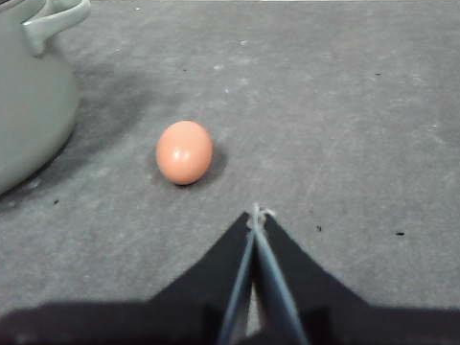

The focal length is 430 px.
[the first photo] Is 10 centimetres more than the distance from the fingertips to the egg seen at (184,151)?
No.

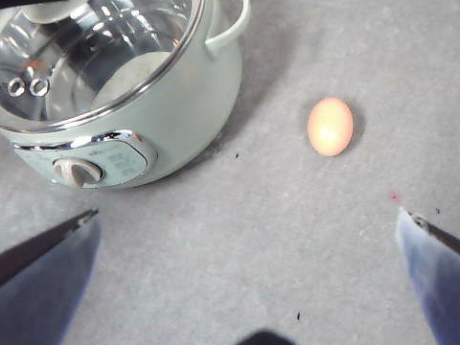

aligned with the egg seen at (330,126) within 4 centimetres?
No.

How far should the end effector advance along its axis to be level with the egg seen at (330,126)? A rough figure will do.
Approximately 25 centimetres.

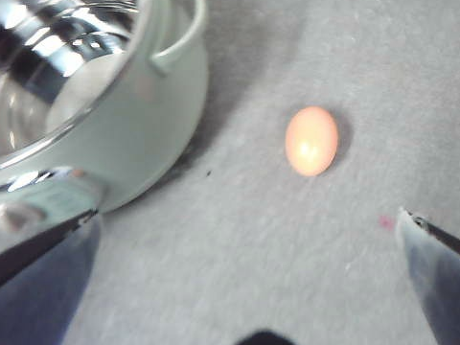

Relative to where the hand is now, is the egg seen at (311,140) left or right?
Right.

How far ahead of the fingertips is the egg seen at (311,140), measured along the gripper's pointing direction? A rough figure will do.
Approximately 20 centimetres.

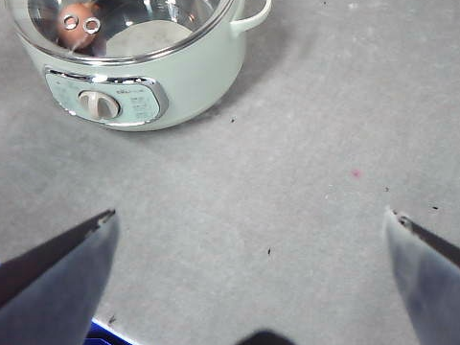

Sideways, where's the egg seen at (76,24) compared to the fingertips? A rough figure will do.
Left by 21 centimetres.

